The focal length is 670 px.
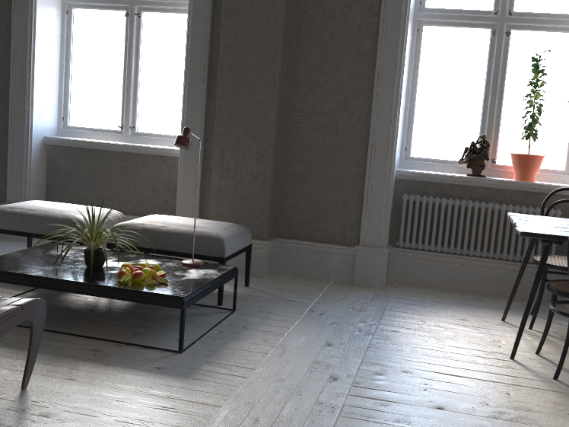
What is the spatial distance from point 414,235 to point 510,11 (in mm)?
1856

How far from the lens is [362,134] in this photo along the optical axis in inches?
200

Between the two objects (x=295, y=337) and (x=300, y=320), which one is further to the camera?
(x=300, y=320)

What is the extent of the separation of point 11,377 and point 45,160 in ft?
11.0

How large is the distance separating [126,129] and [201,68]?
3.50 feet

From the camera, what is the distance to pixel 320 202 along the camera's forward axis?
5.23 metres

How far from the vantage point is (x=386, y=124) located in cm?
501

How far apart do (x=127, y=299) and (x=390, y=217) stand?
236 cm

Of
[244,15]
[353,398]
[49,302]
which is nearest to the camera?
[353,398]

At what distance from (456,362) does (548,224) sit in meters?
1.06

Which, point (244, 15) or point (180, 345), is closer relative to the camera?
point (180, 345)

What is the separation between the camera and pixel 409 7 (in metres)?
4.89

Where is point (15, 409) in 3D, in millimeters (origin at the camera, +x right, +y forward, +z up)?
(-1059, 2705, -773)

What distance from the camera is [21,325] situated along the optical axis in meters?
3.68

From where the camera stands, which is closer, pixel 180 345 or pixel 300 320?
pixel 180 345

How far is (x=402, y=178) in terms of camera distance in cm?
524

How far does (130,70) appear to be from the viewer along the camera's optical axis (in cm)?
591

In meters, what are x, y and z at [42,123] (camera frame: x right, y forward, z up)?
(-2.10, 5.93, 0.78)

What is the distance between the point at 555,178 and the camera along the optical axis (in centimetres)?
512

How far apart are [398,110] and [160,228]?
1.95m

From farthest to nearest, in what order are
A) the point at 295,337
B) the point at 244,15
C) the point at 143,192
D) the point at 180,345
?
the point at 143,192, the point at 244,15, the point at 295,337, the point at 180,345

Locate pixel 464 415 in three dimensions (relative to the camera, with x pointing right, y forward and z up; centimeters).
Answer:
(79, 293, -88)

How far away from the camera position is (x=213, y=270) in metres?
4.05
